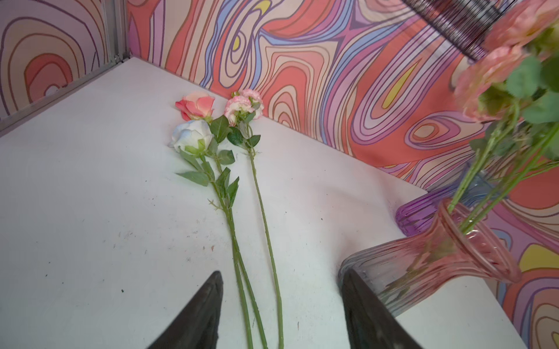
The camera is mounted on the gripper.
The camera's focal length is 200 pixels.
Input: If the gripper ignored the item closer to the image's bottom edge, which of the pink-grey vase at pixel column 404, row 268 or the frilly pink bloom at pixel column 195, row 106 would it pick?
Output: The frilly pink bloom.
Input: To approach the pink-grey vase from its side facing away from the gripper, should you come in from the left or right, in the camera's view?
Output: Right.
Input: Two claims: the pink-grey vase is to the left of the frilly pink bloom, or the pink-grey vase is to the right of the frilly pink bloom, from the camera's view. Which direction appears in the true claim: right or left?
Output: Right.
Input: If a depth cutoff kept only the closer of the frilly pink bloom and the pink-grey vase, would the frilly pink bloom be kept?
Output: No.
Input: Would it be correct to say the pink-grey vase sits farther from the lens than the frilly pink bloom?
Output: No.
